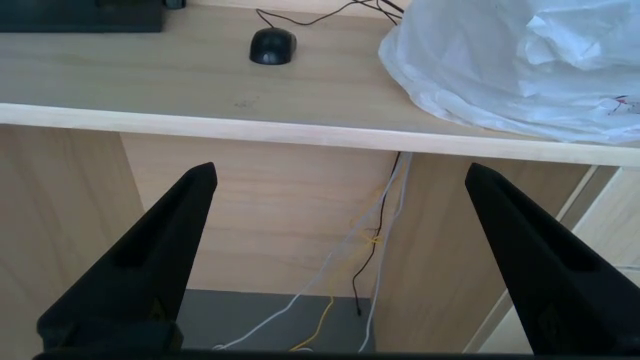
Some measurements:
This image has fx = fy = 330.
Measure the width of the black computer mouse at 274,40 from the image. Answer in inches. About 2.0 inches across.
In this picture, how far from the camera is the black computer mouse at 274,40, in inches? 14.8 inches from the camera.
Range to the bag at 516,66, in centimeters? Somewhere near 22.7 centimeters.
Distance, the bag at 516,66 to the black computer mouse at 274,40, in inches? Close to 10.1 inches.
